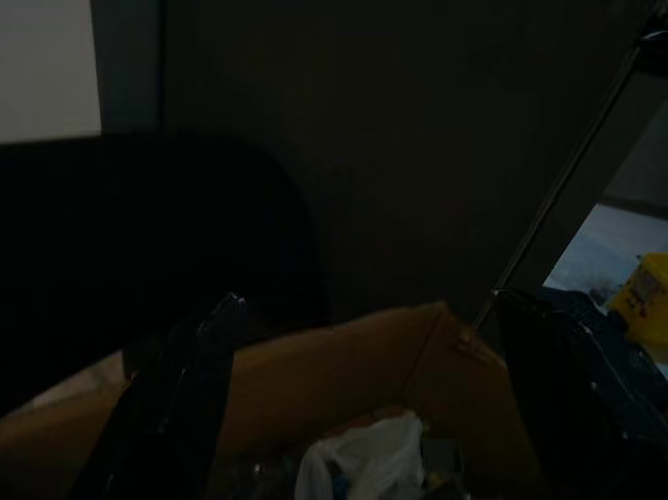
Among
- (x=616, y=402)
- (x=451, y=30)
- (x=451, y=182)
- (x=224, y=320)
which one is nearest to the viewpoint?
(x=616, y=402)

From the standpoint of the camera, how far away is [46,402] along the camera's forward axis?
304 millimetres

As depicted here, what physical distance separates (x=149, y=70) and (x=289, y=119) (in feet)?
0.477

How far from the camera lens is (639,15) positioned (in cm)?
38.8

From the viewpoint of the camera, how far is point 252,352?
14.31 inches

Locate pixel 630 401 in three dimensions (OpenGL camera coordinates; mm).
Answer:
(46, -24, -66)

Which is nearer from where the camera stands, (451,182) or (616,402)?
(616,402)

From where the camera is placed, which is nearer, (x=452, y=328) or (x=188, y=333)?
(x=188, y=333)

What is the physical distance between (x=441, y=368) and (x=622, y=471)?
43.1cm

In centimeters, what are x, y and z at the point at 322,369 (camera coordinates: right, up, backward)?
(-1.1, -11.6, -41.2)

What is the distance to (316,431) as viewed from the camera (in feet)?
1.563

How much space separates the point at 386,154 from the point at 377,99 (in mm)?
60

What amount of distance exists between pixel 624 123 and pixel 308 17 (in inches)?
13.34

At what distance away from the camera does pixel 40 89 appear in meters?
0.326

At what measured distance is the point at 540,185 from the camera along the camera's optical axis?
47.9 cm

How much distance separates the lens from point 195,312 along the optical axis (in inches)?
3.56

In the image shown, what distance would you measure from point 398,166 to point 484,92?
113 millimetres

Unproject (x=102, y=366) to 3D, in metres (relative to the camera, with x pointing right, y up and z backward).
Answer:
(-0.181, -0.091, -0.334)

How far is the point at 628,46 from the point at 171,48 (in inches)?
17.35

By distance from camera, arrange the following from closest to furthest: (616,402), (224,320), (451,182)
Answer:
(616,402)
(224,320)
(451,182)

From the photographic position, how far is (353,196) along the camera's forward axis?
489 mm

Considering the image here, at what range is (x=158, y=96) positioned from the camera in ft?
1.470

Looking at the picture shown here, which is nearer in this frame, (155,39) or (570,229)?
(155,39)
